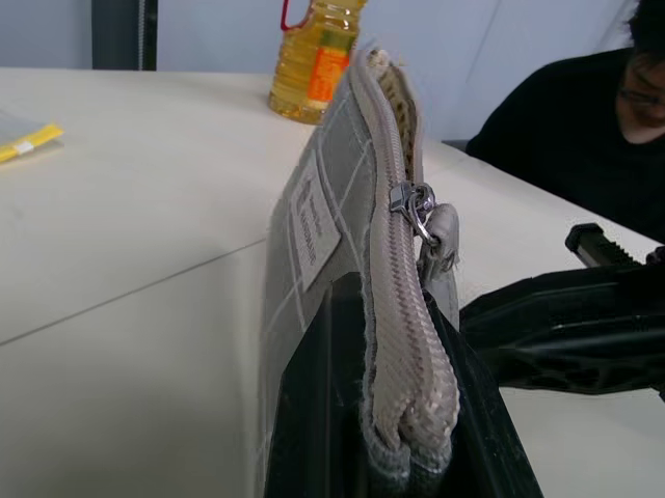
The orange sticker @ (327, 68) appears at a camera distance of 538 millimetres.
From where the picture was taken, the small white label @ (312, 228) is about 137 millimetres away.
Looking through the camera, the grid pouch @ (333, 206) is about 129 millimetres away.
